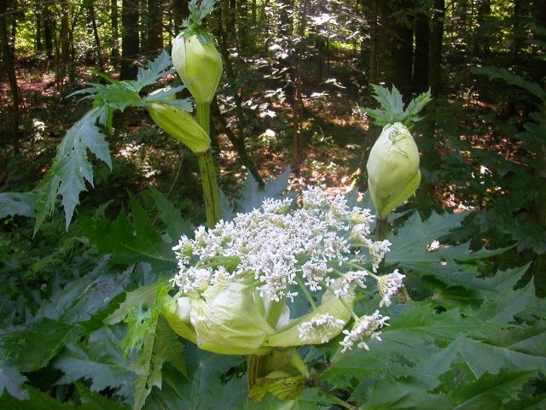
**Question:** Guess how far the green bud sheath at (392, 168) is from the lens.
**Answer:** 96.0 cm.

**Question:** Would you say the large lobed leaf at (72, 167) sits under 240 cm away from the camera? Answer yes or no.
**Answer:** yes

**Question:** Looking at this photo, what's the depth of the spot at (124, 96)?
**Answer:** 104.9 cm from the camera.

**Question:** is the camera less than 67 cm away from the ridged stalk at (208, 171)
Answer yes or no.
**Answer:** no

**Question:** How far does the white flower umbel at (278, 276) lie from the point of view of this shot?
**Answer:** Depth: 86.4 cm.

